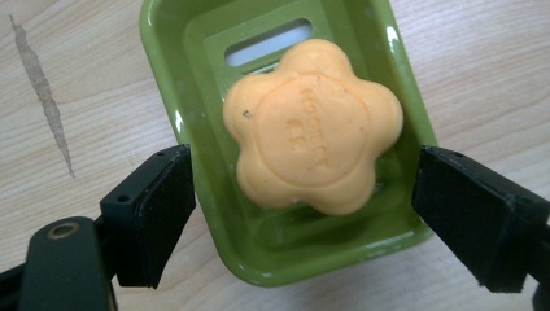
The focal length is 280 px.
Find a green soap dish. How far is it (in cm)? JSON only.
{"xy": [195, 83], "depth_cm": 13.4}
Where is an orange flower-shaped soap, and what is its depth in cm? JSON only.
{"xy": [311, 127], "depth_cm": 9.4}
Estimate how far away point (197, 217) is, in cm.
14.9
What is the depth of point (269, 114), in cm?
9.6
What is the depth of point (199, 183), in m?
0.112
